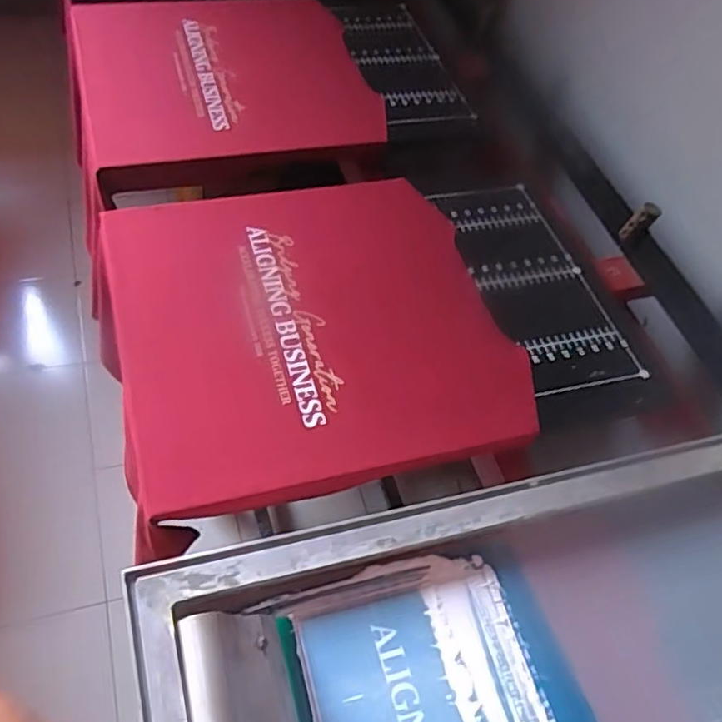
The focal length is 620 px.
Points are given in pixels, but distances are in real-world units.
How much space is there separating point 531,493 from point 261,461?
26.0 cm

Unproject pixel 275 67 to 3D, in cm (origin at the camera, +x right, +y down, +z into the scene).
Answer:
(-13.7, -45.2, 94.8)

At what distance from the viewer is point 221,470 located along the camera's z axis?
1.900ft

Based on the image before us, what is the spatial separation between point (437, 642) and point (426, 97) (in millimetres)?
768

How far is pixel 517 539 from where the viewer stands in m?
0.62

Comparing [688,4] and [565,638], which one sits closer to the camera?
[565,638]

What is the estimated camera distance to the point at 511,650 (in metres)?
0.55

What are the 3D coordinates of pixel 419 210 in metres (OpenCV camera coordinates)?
(0.071, -0.199, 0.833)

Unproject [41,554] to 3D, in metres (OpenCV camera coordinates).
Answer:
(-0.674, 0.405, 1.234)

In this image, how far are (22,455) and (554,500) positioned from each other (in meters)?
1.23

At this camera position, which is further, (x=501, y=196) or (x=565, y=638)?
(x=501, y=196)

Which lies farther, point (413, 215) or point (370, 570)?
point (413, 215)

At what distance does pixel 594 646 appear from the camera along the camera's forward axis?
579 mm

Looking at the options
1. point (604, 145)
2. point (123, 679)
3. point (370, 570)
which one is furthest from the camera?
point (123, 679)

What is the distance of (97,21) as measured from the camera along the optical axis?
0.94 meters

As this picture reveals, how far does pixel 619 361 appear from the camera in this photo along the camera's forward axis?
755 millimetres

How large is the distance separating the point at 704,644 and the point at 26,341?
74.71 inches

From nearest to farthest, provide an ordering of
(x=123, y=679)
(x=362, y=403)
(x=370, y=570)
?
1. (x=370, y=570)
2. (x=362, y=403)
3. (x=123, y=679)

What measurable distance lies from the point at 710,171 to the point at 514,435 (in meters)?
0.47

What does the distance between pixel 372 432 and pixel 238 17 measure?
76.5cm

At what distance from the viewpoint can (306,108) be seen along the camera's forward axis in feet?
2.94

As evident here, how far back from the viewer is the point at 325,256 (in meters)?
0.76

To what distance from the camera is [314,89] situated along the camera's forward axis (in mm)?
922
